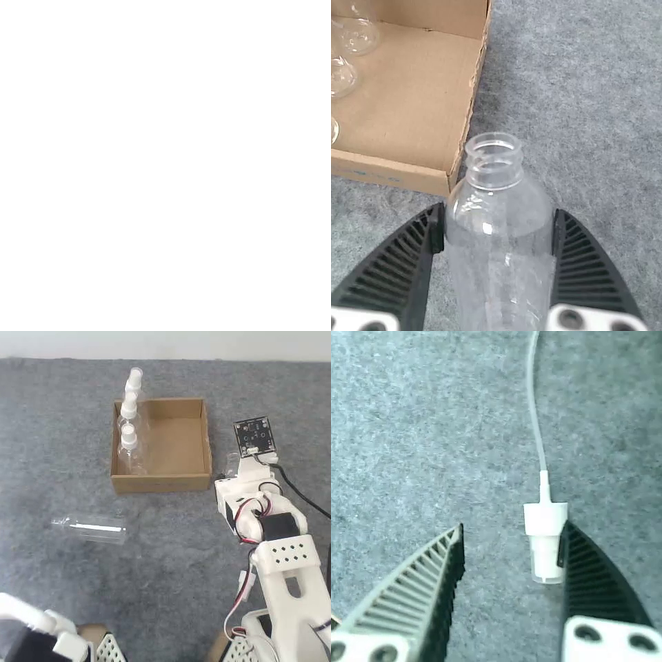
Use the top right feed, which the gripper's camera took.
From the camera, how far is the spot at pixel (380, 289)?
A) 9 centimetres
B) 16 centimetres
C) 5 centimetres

A

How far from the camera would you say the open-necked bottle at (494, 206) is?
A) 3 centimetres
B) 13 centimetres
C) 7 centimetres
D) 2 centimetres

B

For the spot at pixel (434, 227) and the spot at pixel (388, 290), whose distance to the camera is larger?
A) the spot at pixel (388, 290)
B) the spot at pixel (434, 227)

B

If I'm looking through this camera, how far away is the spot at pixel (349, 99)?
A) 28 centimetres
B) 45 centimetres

A

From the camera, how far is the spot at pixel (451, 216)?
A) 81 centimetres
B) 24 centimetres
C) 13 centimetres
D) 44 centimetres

C

